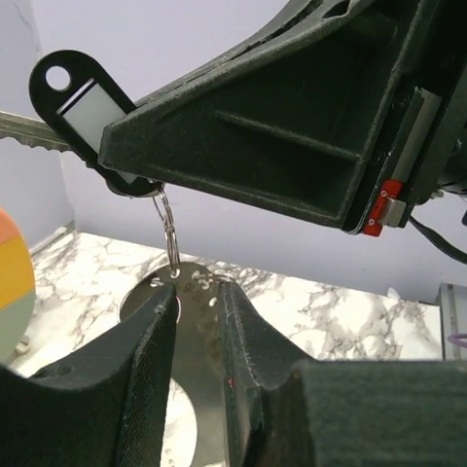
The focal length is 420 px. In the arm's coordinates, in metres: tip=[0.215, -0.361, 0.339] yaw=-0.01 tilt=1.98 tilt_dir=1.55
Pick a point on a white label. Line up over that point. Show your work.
White label: pixel (99, 117)
Where the gripper would land: (197, 291)
Gap right in the image ~ -0.028 m
Gap up in the image ~ 0.007 m
Image right, in the arm's axes = (cos(yaw), sin(yaw)) = (cos(-0.01), sin(-0.01)) = (1.000, -0.010)
Image up, in the arm's axes = (-sin(yaw), cos(yaw)) = (0.010, 1.000)
Move = gap right * image right + gap up * image up = -0.028 * (1.000, -0.010) + 0.007 * (0.010, 1.000) = (-0.028, 0.007) m
Target = tip + move = (0.215, -0.361) + (-0.028, 0.007) = (0.187, -0.354) m
Distance to move = sqrt((-0.028)**2 + 0.007**2) = 0.029 m
Lined up already (within 0.02 m)? 0.029 >= 0.02, so no
